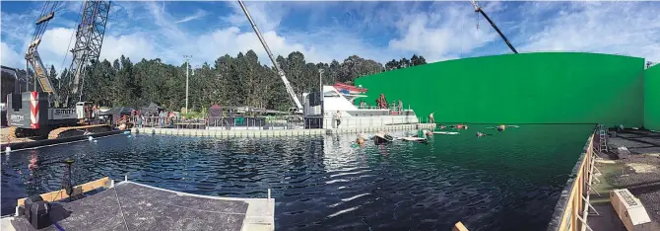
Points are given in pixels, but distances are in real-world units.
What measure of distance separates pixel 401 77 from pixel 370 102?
8966 millimetres

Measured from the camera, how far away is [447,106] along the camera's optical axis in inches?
2298

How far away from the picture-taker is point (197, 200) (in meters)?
6.14

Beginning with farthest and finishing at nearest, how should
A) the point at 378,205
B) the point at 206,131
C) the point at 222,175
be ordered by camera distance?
the point at 206,131 > the point at 222,175 > the point at 378,205

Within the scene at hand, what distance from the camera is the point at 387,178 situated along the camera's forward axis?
13852 mm

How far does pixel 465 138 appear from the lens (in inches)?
1228

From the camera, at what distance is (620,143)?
943 inches

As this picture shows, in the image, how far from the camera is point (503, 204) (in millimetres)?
10133

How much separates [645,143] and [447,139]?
13.1m

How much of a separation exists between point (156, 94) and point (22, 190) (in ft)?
232

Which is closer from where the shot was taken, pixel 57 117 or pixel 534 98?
pixel 57 117

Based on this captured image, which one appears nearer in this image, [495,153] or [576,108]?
[495,153]

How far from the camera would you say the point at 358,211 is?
9.51 metres

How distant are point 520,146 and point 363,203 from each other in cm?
1914

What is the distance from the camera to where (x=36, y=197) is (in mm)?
5395

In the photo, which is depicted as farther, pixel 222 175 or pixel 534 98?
pixel 534 98

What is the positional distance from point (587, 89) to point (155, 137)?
173 feet

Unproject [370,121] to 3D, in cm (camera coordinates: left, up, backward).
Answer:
(-507, -79, -4294)

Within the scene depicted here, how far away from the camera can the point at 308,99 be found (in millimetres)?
40062

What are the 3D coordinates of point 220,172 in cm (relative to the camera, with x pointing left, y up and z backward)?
(487, -251, -1534)

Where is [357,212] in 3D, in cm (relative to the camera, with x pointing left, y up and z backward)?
(-74, -265, -944)

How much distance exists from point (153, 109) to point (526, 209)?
4638 cm

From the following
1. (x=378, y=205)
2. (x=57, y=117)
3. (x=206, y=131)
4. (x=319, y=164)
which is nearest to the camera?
(x=378, y=205)
